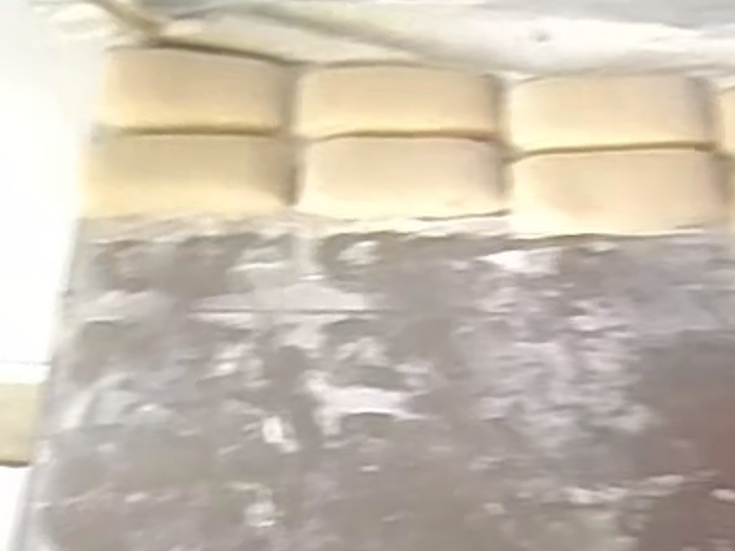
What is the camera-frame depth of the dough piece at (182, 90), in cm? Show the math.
Opposite edges: (100, 89), (292, 91)
Physical size across the view ≈ 11.3 cm
Apparent size = √((292 - 100)² + (91 - 89)²) = 192 px
Focal length ≈ 1070 px
Depth = focal length × physical size / apparent size = 1070 × 11.3 / 192 = 63.0 cm
